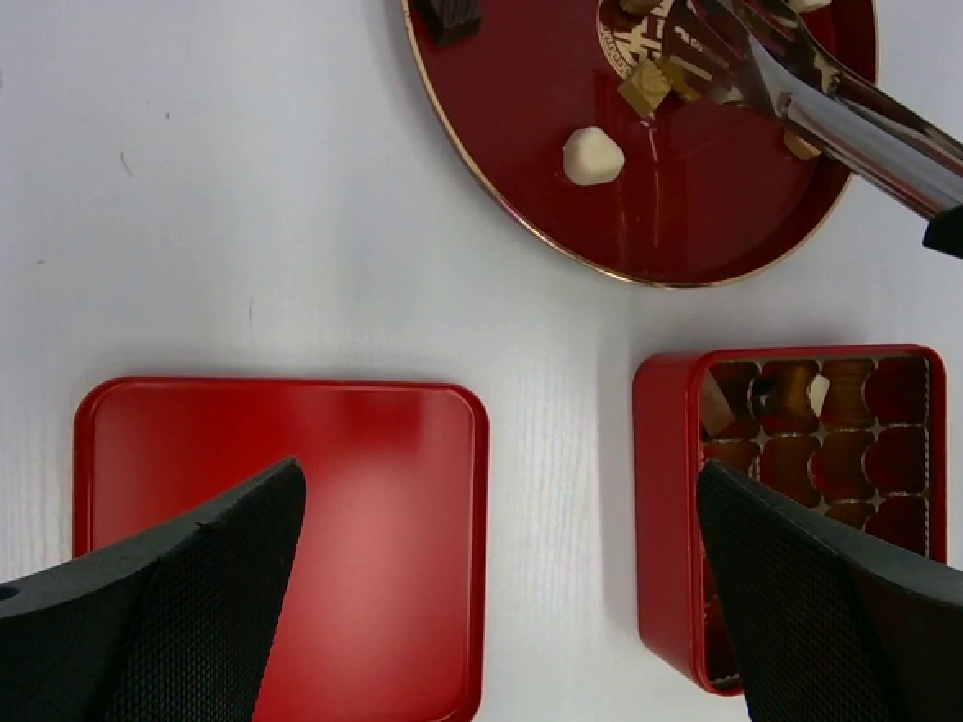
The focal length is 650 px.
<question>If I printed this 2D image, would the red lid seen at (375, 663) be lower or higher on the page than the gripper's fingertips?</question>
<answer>Lower.</answer>
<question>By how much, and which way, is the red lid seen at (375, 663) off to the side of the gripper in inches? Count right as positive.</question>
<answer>-2.6</answer>
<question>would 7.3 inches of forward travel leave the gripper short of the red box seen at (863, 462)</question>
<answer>Nope.</answer>
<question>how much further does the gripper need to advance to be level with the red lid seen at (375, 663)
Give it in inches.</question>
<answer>0.9</answer>
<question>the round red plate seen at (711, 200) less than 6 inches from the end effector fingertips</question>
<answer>Nope.</answer>
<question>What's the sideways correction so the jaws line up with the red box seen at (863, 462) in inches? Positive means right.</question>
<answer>8.4</answer>
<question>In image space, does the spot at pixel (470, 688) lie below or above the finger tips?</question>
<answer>Below.</answer>
